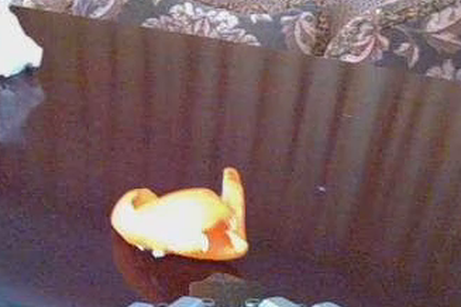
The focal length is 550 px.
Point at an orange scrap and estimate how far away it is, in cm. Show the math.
Pixel: (181, 220)
Endpoints: (121, 239), (245, 210)
Span in the image = √((245 - 121)² + (239 - 210)²) = 127 px
Real span ≈ 5.7 cm
Distance from the camera = focal length × real span / span in the image = 550 × 5.7 / 127 = 24.7 cm
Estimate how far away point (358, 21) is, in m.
1.330
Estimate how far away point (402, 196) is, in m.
0.287
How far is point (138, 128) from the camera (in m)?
0.339
